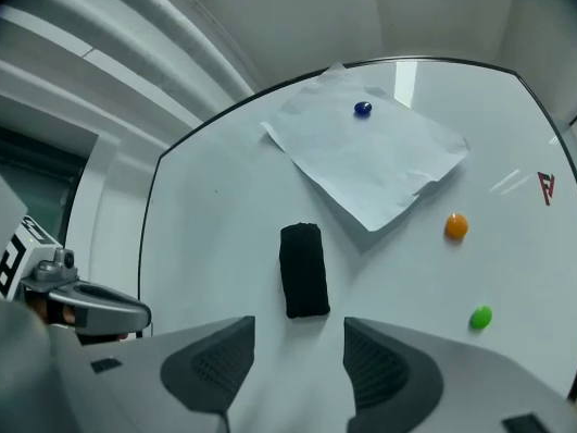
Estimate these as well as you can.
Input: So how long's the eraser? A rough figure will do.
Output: ~0.11 metres
